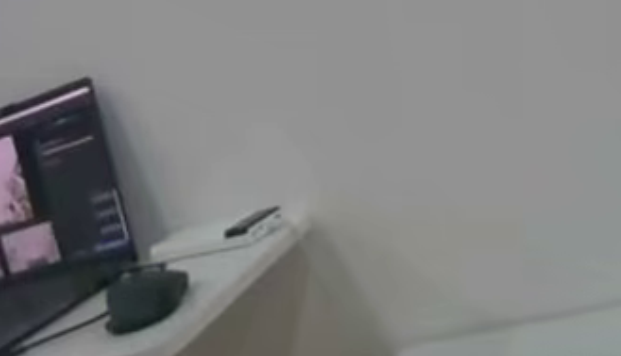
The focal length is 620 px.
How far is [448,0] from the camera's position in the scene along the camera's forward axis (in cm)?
70.0

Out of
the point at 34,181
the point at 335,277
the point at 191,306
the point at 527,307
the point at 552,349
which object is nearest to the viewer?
the point at 191,306

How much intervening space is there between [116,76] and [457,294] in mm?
534

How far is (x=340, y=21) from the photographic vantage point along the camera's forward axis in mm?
751

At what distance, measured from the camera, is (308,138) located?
797 millimetres

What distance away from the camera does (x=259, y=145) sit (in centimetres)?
82.4

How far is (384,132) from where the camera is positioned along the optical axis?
2.491ft

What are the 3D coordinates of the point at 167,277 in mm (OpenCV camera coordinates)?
(-134, 97, 614)

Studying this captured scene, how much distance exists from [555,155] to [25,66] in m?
0.722

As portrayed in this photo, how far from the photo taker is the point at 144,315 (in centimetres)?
57.2

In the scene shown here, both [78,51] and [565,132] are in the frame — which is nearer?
[565,132]

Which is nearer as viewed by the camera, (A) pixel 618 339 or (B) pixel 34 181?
(A) pixel 618 339

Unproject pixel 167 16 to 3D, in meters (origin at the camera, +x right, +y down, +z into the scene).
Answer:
(-0.176, -0.202, 0.835)

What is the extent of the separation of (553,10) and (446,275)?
1.110ft

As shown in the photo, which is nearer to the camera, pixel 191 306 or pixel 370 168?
pixel 191 306

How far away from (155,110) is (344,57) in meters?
0.274

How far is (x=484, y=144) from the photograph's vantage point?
716 mm

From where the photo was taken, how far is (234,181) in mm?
849

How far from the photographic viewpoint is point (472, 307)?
2.501ft

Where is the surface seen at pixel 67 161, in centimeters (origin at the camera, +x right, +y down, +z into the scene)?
(-32.8, -2.1, 91.3)

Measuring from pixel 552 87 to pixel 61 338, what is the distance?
0.573 m

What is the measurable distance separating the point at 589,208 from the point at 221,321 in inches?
20.75

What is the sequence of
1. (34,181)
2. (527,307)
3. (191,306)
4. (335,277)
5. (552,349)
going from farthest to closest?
(34,181) > (335,277) > (527,307) > (552,349) > (191,306)
